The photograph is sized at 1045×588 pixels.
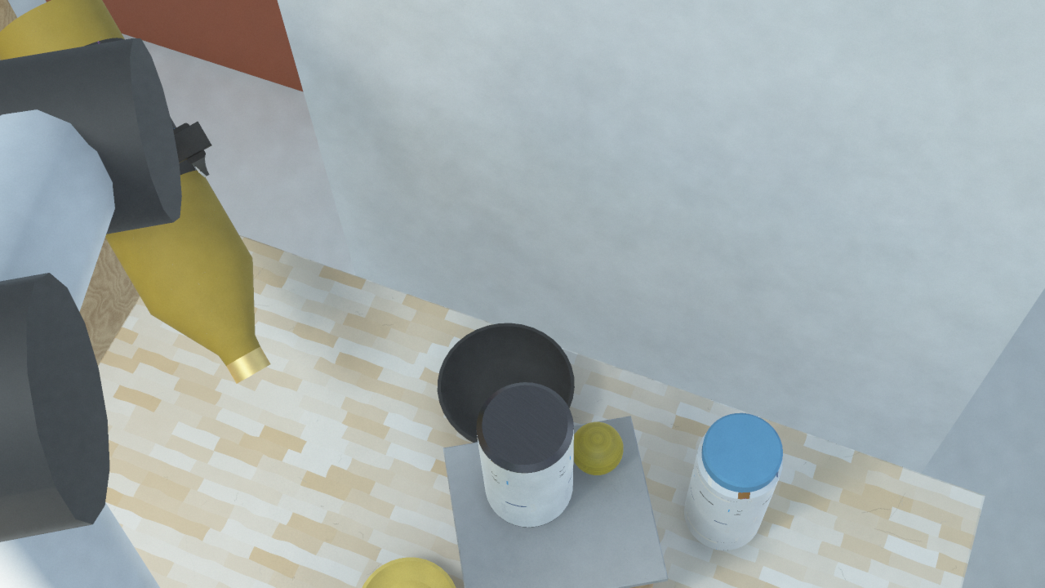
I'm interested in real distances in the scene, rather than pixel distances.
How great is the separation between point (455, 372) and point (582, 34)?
0.317m

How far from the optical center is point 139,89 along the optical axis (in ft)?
2.216

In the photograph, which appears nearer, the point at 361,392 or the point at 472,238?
the point at 361,392

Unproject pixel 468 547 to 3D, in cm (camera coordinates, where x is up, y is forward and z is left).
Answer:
(-18.7, 98.1, 4.0)

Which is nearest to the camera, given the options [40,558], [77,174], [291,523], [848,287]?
[40,558]

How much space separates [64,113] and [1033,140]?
75.4 centimetres

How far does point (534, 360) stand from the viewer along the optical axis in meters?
1.161

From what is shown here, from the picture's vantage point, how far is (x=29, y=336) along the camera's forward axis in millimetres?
480

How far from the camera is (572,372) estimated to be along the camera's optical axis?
1.127 m

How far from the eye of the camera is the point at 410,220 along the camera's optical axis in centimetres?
159.8

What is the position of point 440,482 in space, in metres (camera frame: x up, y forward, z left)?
(-0.159, 1.121, 0.069)

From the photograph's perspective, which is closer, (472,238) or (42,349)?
(42,349)

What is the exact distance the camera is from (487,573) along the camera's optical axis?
0.971 metres

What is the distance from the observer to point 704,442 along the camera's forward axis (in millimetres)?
973

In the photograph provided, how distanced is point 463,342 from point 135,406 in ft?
0.965

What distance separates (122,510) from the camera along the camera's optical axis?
3.663 feet

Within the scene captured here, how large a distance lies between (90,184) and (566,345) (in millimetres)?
1131
